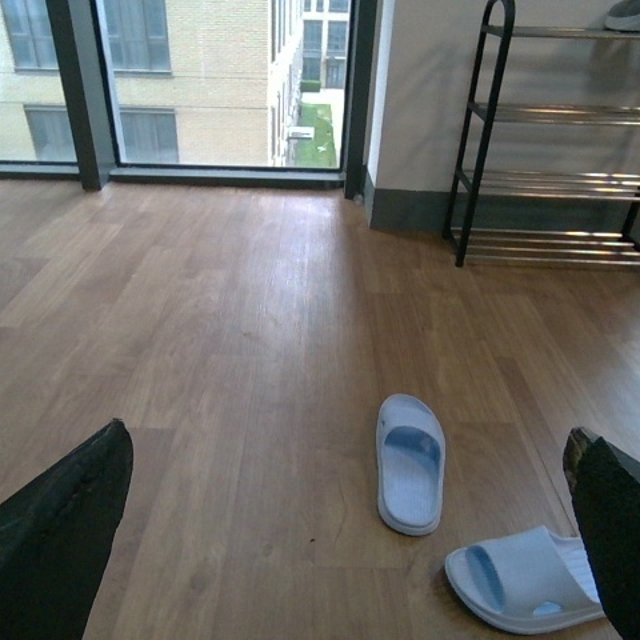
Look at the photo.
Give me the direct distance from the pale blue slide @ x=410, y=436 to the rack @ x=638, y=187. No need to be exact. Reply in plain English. About 42 in, straight-line.
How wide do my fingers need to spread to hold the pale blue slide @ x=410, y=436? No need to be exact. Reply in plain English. Just about 3 in.
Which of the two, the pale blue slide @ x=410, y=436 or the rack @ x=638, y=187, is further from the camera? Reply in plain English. The rack.
